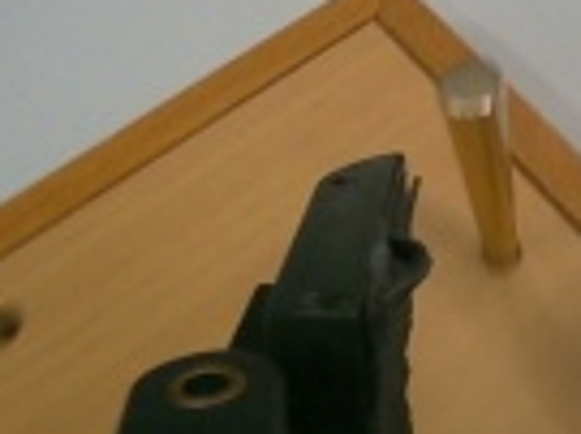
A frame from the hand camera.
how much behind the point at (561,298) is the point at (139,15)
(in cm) It's 5.3cm farther away.
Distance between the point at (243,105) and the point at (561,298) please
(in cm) Close to 7.5cm.
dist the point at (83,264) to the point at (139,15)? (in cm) Approximately 5.8cm.
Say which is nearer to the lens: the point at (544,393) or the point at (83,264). The point at (544,393), it seems.
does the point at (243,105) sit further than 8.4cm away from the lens Yep
